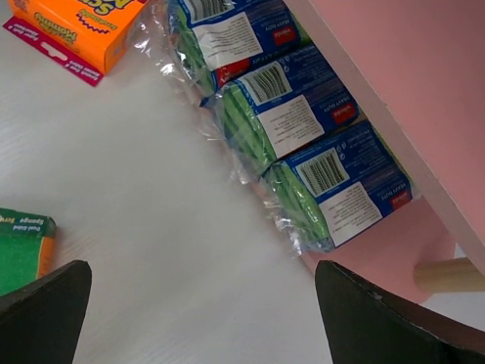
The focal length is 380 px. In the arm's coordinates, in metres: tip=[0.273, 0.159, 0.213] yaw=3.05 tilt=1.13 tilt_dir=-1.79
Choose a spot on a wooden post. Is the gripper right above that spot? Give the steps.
Wooden post: pixel (453, 276)
Spot straight below the gripper: (144, 292)
Gap right in the image ≈ 0.254 m
Gap up in the image ≈ 0.013 m
Image right, in the arm's axes = (cos(yaw), sin(yaw)) = (cos(3.05), sin(3.05)) = (-0.996, 0.091)
Image up, in the arm's axes = (-sin(yaw), cos(yaw)) = (-0.091, -0.996)
Move = gap right · image right + gap up · image up = 0.254 · (-0.996, 0.091) + 0.013 · (-0.091, -0.996) = (-0.254, 0.010) m
Goal = tip + move = (0.273, 0.159) + (-0.254, 0.010) = (0.019, 0.169) m
Distance to move = √((-0.254)² + 0.010²) = 0.254 m
Lined up (within 0.02 m)? 0.254 ≥ 0.02, so no
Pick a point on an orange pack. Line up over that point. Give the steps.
Orange pack: pixel (86, 15)
Spot straight below the gripper: (144, 292)
Gap right in the image ≈ -0.067 m
Gap up in the image ≈ 0.233 m
Image right, in the arm's axes = (cos(yaw), sin(yaw)) = (cos(3.05), sin(3.05)) = (-0.996, 0.091)
Image up, in the arm's axes = (-sin(yaw), cos(yaw)) = (-0.091, -0.996)
Move = gap right · image right + gap up · image up = -0.067 · (-0.996, 0.091) + 0.233 · (-0.091, -0.996) = (0.046, -0.238) m
Goal = tip + move = (0.273, 0.159) + (0.046, -0.238) = (0.319, -0.079) m
Distance to move = √(0.046² + (-0.238)²) = 0.242 m
Lined up already (within 0.02 m)? 0.242 ≥ 0.02, so no
